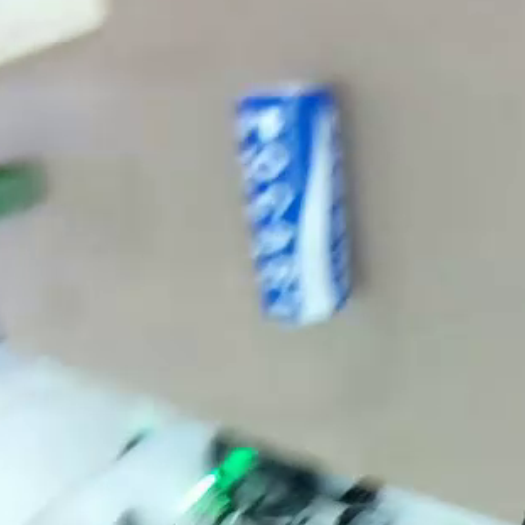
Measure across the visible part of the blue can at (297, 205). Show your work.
Actual span: about 14.2 cm
Edges: (285, 85), (309, 325)
Span in the image = sqrt((309 - 285)^2 + (325 - 85)^2) = 241 px
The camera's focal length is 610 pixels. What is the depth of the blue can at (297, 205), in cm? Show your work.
Depth = focal length * actual span / span in the image = 610 * 14.2 / 241 = 35.9 cm
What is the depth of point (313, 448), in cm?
48.7
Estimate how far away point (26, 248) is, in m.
0.646
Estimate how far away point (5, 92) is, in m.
0.549
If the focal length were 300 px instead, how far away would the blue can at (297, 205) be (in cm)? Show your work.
Depth = focal length * actual span / span in the image = 300 * 14.2 / 241 = 17.7 cm
